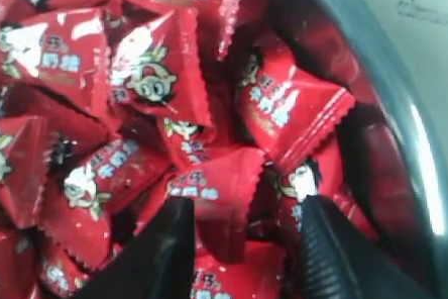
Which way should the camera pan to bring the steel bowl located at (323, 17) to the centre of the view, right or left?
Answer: right
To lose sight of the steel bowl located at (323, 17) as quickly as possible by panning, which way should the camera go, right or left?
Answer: left
